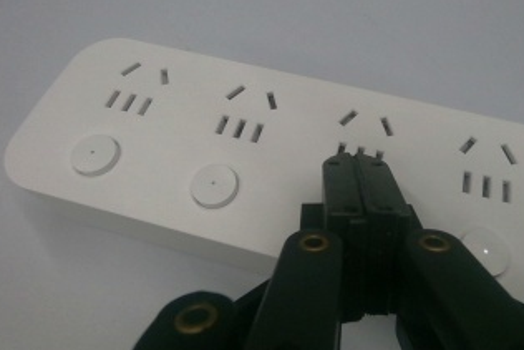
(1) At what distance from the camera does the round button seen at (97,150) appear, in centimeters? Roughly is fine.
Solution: about 12 centimeters
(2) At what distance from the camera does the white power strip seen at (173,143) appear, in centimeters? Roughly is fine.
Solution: about 12 centimeters
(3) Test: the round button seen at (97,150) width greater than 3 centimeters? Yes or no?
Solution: no
